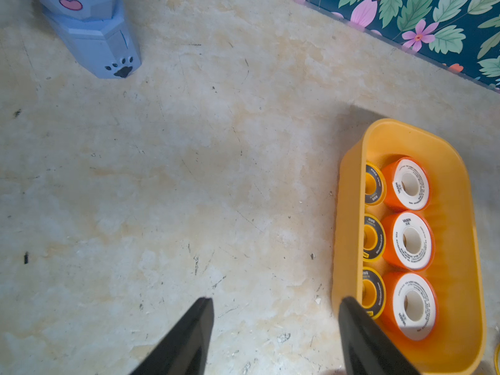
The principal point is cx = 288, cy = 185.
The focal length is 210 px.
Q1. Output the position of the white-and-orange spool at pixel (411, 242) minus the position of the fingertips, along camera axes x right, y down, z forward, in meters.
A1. (0.175, 0.018, 0.185)

